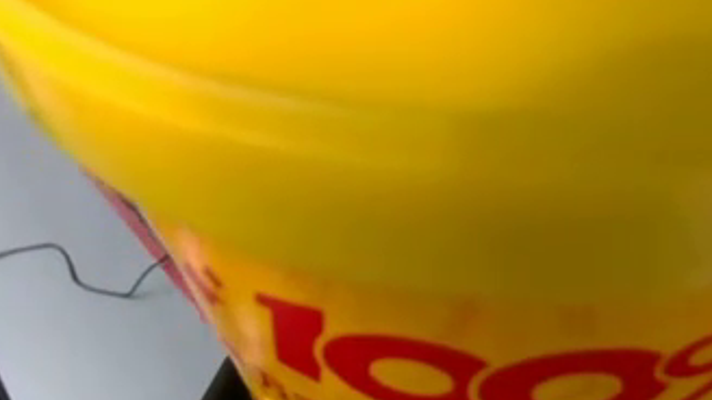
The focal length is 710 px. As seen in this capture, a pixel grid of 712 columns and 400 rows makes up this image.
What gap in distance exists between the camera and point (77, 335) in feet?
4.802

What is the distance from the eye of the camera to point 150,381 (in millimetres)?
1356

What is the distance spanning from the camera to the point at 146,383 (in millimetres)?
1356

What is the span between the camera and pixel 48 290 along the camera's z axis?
1551 mm

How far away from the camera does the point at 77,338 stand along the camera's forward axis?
4.791 feet

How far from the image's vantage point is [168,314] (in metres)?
1.428

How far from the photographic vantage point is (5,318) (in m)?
1.542

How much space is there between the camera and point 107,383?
138.1 cm
